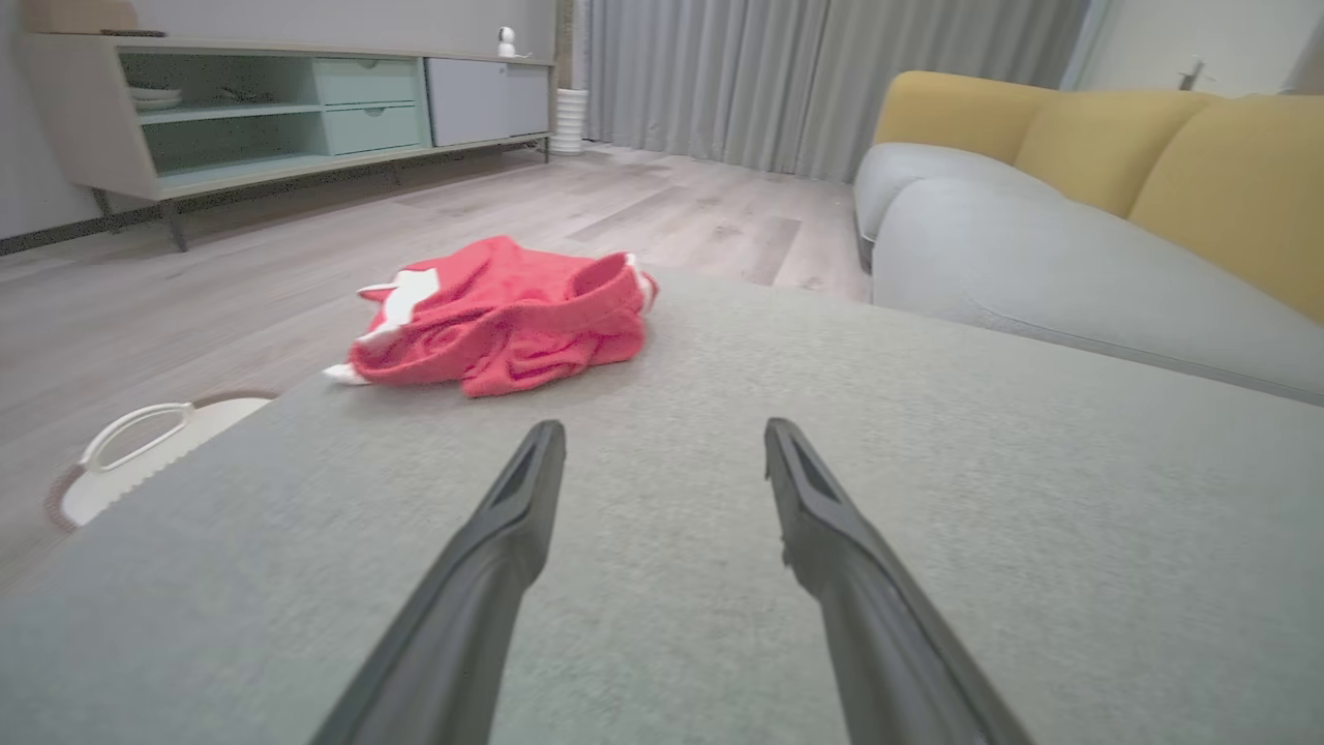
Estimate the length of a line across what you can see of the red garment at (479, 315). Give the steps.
True size ~ 15.5 cm
Edges: (381, 304), (644, 335)
Size in pixels = sqrt((644 - 381)**2 + (335 - 304)**2) = 265 px
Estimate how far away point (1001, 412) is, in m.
0.28
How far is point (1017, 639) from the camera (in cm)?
17.2
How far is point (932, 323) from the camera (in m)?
0.41
